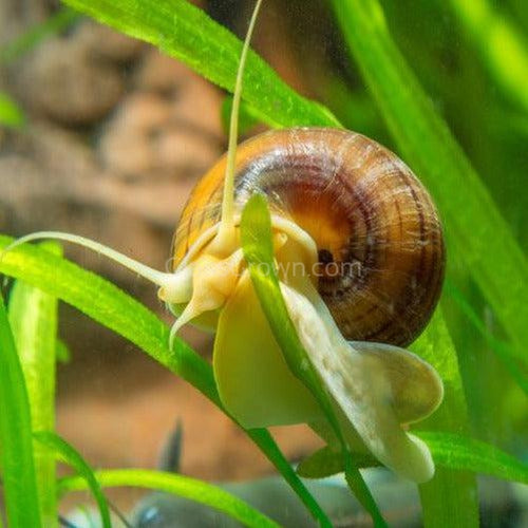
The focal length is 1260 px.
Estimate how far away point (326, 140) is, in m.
0.179
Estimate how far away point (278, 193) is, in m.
0.178
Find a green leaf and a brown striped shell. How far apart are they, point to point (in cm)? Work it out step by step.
Green leaf: at (331, 463), depth: about 17.6 cm
Brown striped shell: at (341, 224), depth: about 17.7 cm
Offset across the image: about 3.4 cm
Depth offset = 17.7 - 17.6 = 0.1 cm
Total distance = sqrt(offset across the image^2 + depth offset^2) = sqrt(3.4^2 + 0.1^2) = 3.4 cm
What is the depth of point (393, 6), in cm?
22.2
